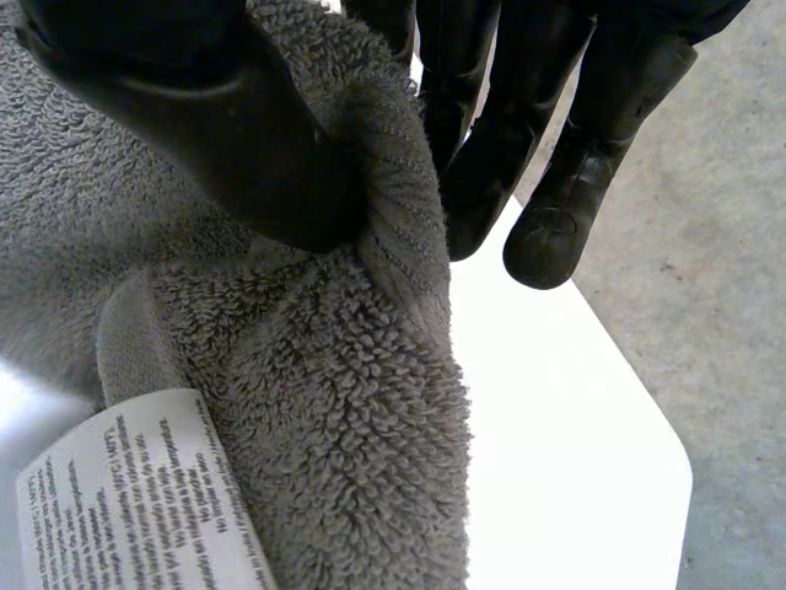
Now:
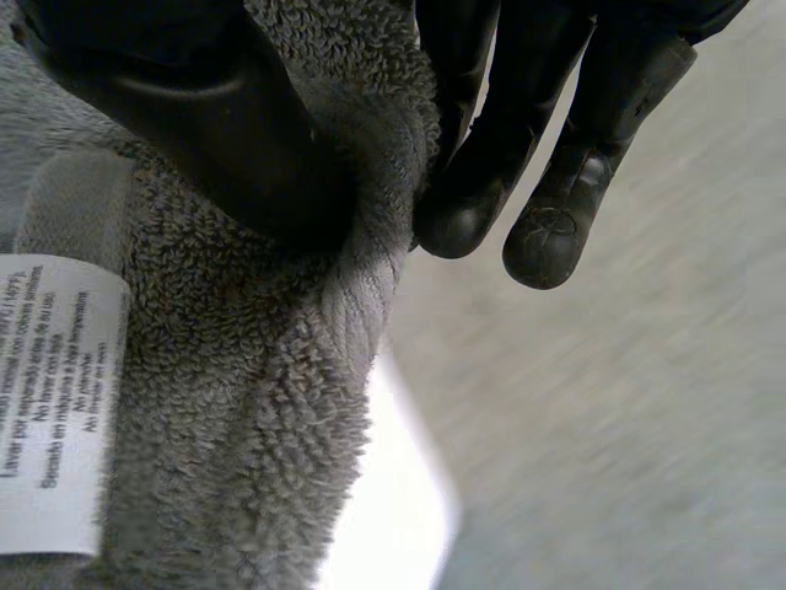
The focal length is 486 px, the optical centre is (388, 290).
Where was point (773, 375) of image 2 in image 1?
out of view
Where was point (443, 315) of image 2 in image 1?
[662, 241]
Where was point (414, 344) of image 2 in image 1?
[628, 278]
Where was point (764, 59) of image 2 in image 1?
out of view
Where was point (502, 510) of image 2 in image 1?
[758, 451]
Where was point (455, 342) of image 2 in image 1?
[679, 269]
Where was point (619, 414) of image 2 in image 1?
out of view
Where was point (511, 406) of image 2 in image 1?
[760, 333]
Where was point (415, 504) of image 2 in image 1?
[653, 445]
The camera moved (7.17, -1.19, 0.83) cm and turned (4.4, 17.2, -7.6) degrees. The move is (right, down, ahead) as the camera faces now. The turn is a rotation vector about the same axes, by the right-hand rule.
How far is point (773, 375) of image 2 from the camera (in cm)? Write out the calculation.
Same point in image 1: out of view, so can't triangulate
Depth ≈ 51.8 cm
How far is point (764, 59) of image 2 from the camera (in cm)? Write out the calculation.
Same point in image 1: out of view, so can't triangulate
Depth ≈ 47.3 cm
